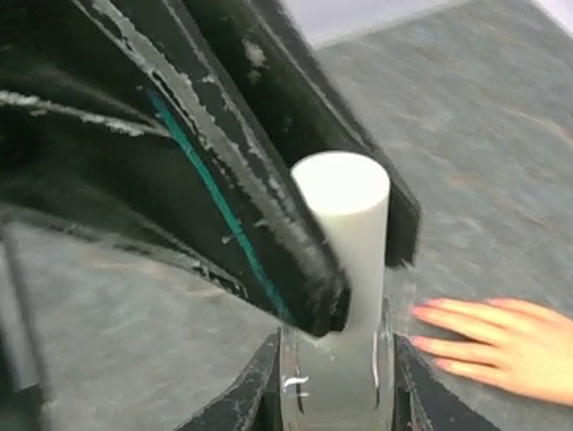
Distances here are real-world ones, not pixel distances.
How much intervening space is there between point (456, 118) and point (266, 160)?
2.139 ft

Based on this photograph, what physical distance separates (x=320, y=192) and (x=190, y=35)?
2.9 cm

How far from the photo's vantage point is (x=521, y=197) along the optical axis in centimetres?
62.8

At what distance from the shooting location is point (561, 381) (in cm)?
47.1

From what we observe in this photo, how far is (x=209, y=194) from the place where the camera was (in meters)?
0.093

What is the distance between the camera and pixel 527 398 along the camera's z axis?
0.497 metres

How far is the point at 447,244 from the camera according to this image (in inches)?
23.56

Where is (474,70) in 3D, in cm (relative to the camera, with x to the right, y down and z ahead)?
(22.9, -17.6, 75.0)

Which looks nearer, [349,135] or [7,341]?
[349,135]

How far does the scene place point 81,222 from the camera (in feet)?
0.385

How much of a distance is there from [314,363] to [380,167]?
0.037 metres

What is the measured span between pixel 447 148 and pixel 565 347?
270 mm

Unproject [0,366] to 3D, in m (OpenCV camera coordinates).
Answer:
(-0.242, 0.130, 0.543)

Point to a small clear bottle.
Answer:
(339, 414)

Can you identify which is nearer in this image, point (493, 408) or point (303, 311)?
point (303, 311)

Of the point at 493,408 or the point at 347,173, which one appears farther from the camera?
the point at 493,408

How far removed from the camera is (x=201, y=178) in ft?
0.305

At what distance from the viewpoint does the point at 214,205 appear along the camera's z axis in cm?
9.3
